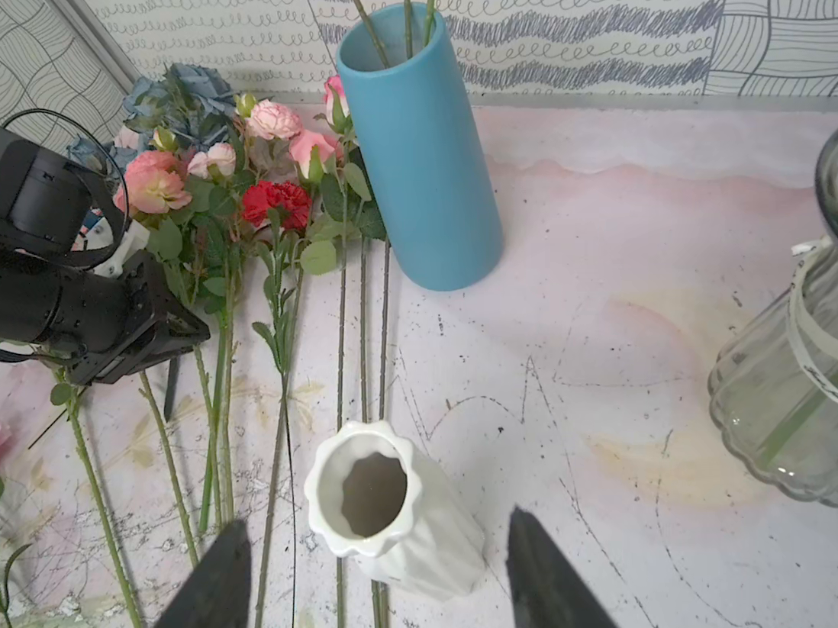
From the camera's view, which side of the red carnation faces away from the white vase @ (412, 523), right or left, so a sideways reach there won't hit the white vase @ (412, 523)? left
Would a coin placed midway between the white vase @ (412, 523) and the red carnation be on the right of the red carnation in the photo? yes
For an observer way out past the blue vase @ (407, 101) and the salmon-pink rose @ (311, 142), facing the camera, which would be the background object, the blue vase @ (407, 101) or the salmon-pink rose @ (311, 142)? the blue vase
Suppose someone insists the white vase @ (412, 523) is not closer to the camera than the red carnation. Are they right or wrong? wrong
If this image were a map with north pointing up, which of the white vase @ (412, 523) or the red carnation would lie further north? the red carnation
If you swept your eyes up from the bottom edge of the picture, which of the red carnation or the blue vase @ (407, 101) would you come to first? the red carnation
